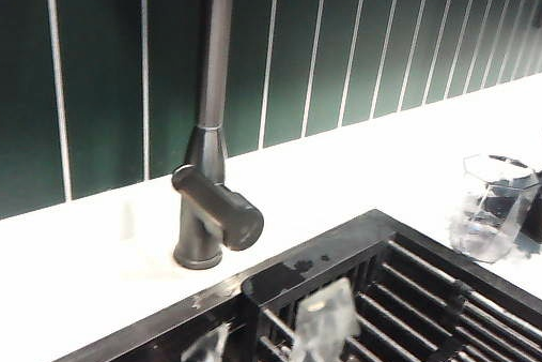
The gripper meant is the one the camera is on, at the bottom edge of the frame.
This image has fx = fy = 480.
Question: what sideways move puts the gripper in line with the faucet near x=211, y=97?
Answer: 6.8 centimetres to the left

Question: If the hand keeps moving straight where it points, how far until the fingertips are level with the faucet near x=211, y=97?
Answer: 31.6 centimetres

